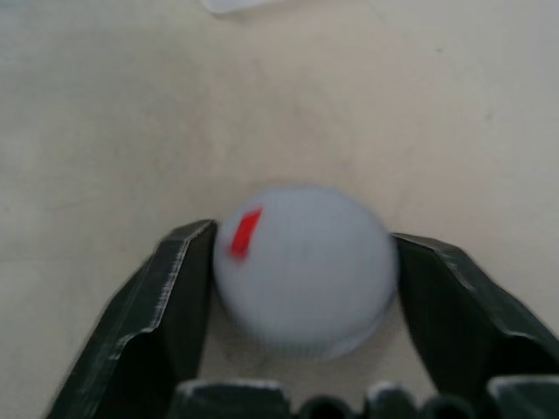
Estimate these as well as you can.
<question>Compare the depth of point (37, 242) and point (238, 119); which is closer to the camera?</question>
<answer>point (37, 242)</answer>
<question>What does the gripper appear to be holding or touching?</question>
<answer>A rounded, pale grey object</answer>
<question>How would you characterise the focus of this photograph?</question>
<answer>The photograph is blurry, with fine details appearing soft.</answer>
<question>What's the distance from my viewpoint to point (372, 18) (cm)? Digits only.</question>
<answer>16.2</answer>
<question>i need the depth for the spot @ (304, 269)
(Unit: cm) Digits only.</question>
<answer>8.1</answer>
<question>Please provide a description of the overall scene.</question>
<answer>Two black gripper fingers are positioned on either side of a rounded, pale grey object that bears a small red mark. Behind it is a plain beige surface with faint smudges and specks. Part of a whitish item is visible at the top edge of the view.</answer>
